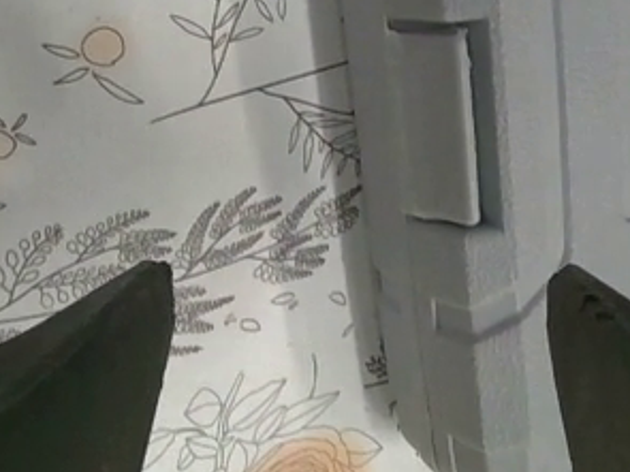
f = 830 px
So how far away from us is point x=225, y=451 in this picture, in meters? No need to be exact.
0.21 m
How much distance separates the camera from point x=609, y=178, in meters? No need to be exact.
0.18 m
What depth would a depth sensor at the camera report for point x=191, y=276, in meters? No need to be exact.
0.19 m
